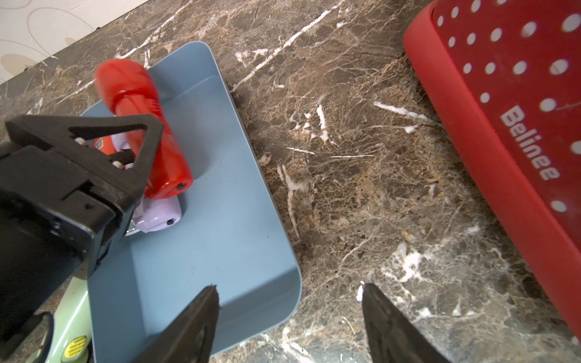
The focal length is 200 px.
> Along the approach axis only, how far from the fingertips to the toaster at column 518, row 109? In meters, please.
~0.063 m
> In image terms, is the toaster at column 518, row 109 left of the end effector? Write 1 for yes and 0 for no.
0
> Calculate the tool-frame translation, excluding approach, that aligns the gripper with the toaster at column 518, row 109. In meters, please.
0.134 m right, 0.069 m up
